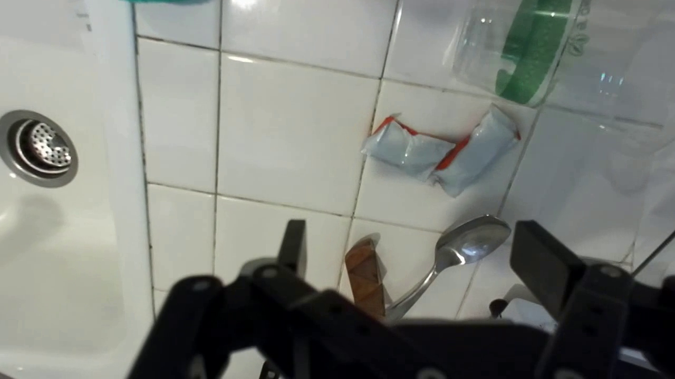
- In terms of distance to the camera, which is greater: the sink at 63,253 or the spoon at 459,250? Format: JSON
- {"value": "sink"}
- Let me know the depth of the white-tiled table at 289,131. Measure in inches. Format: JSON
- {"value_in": 11.2}
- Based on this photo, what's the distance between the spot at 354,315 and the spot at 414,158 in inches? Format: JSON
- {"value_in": 7.9}
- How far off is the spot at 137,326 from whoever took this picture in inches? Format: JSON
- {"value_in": 14.9}
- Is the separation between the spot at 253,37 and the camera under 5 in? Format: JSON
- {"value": false}
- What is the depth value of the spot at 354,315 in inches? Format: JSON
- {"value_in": 3.5}
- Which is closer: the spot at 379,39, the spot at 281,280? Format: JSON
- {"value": "spot at 281,280"}
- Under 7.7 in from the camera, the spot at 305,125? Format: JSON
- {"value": false}
